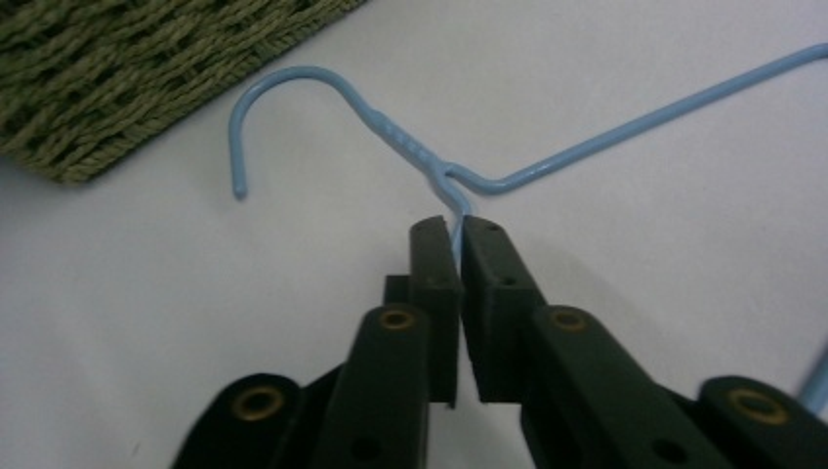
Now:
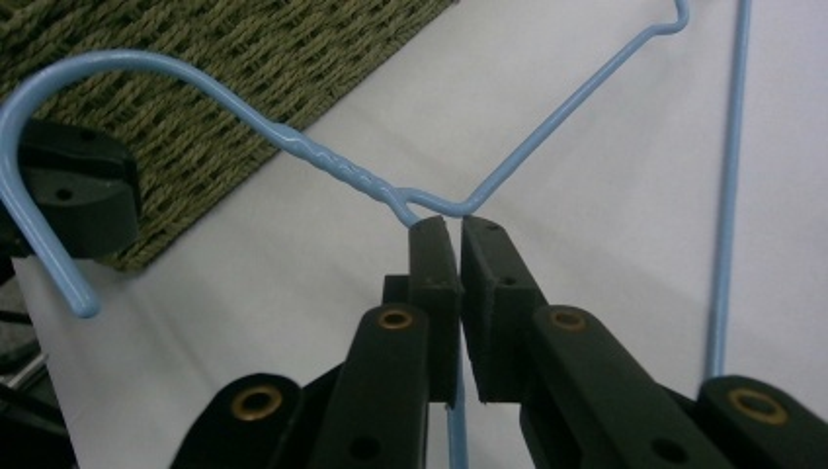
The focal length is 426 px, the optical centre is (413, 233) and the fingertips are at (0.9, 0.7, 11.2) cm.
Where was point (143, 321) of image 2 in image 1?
[86, 252]
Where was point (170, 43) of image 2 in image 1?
out of view
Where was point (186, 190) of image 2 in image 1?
[159, 84]
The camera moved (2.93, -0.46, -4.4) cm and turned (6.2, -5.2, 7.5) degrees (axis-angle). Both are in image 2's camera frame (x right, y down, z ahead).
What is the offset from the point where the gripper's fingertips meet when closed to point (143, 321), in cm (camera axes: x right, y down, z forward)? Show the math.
In image 1: (86, 252)
Lens distortion: small
Without the rotation = (86, 252) rotated by (-6.2, 5.2, -7.5) degrees = (147, 334)
Disparity in y = 334 - 321 = 13 px
Pixels from centre = 334 - 233 = 101 px
Depth = (focal length * move down - pixels from centre * move ahead) / disparity = (426 * (-0.46) - 101 * (-4.4)) / 13 = (-195.96 - (-444.4)) / 13 = 248.44 / 13 = 19.1 cm
Right of the camera = (x - centre x) * depth / focal length = (143 - 413) * 19.1 / 426 = -12.1 cm
Down from the camera = (y - centre y) * depth / focal length = (321 - 233) * 19.1 / 426 = 3.9 cm
From the fingertips = (right, down, depth) - fingertips = (-12.1, 3.9, 19.1) - (0.9, 0.7, 11.2) = (-13.0, 3.2, 7.9) cm
Between the fingers? no
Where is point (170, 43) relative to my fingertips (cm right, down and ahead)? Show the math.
In image 1: out of view, so can't triangulate
Depth by eye ≈ 17.1 cm
Right of the camera = (x - centre x) * depth / focal length = (170 - 413) * 17.1 / 426 = -9.8 cm
Down from the camera = (y - centre y) * depth / focal length = (43 - 233) * 17.1 / 426 = -7.6 cm
From the fingertips = (right, down, depth) - fingertips = (-9.8, -7.6, 17.1) - (0.9, 0.7, 11.2) = (-10.7, -8.3, 5.9) cm
Between the fingers? no
